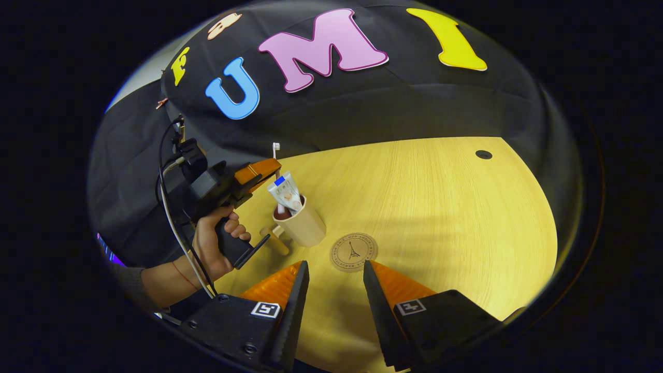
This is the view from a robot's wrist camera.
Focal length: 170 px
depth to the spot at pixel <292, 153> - 0.784 meters.
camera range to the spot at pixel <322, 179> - 0.538 meters.
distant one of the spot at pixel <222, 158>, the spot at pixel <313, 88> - The spot at pixel <222, 158>.
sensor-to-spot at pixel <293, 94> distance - 0.493 meters.
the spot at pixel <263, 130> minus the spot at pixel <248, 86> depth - 0.210 meters.
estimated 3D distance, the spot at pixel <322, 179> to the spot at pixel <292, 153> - 0.342 meters.
